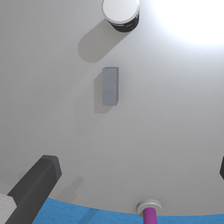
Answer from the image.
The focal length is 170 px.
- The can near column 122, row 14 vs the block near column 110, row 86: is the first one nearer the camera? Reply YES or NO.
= YES.
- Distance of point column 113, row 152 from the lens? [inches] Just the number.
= 19.1
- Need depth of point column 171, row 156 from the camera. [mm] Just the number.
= 464
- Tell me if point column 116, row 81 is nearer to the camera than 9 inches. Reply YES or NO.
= NO.
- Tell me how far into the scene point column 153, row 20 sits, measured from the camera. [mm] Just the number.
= 360
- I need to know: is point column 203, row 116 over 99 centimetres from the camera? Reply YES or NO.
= NO.
